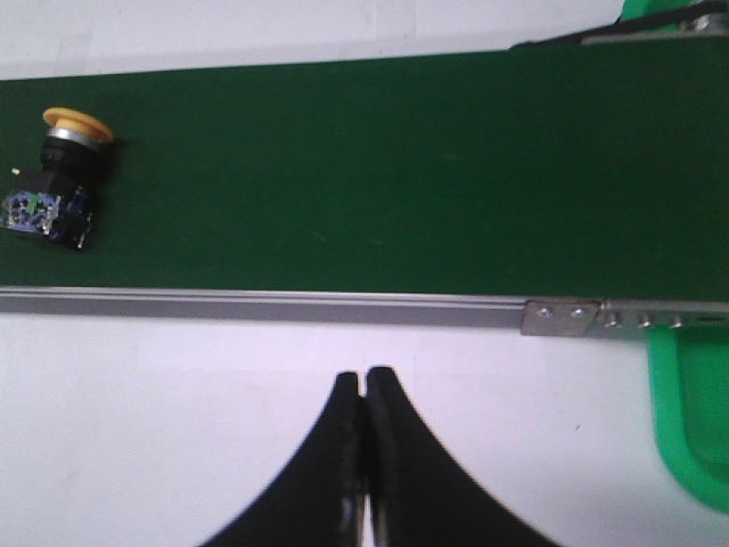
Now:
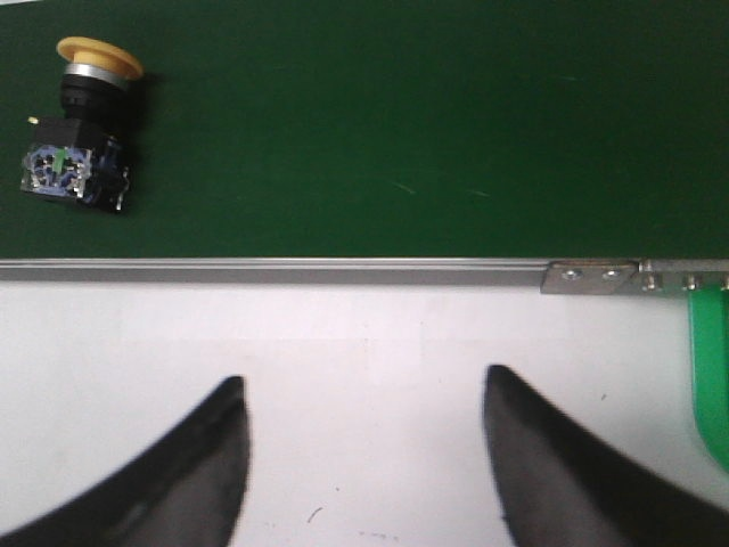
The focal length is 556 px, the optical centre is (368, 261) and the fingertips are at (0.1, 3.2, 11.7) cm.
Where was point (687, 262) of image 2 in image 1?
[640, 302]
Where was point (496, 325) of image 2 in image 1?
[481, 362]
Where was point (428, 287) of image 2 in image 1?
[420, 327]
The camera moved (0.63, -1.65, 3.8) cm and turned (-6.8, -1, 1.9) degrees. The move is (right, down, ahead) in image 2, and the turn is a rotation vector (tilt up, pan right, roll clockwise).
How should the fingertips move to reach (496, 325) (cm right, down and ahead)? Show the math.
In image 1: (481, 362)
Lens distortion: small
Without the rotation = (481, 362) rotated by (6.8, 1, -1.9) degrees = (492, 291)
Disparity in y = 291 - 325 = -34 px
Pixels from centre = 291 - 261 = 30 px
Depth = (focal length * move down - pixels from centre * move ahead) / disparity = (556 * (-1.65) - 30 * 3.8) / (-34) = (-917.4 - 114) / (-34) = -1031.4 / (-34) = 30.3 cm
Right of the camera = (x - centre x) * depth / focal length = (496 - 368) * 30.3 / 556 = 7.0 cm
Down from the camera = (y - centre y) * depth / focal length = (325 - 261) * 30.3 / 556 = 3.5 cm
From the fingertips = (right, down, depth) - fingertips = (7.0, 3.5, 30.3) - (0.1, 3.2, 11.7) = (6.9, 0.3, 18.6) cm
Between the fingers? no
